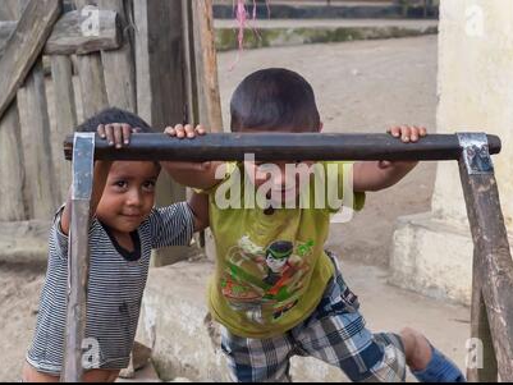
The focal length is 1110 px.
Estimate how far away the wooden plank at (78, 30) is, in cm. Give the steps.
Opposite edges: (45, 44), (121, 40)
Physical size ≈ 35.9 cm
Apparent size = sqrt((121 - 45)^2 + (44 - 40)^2) = 76 px
Depth = focal length * physical size / apparent size = 1110 * 35.9 / 76 = 524.3 cm
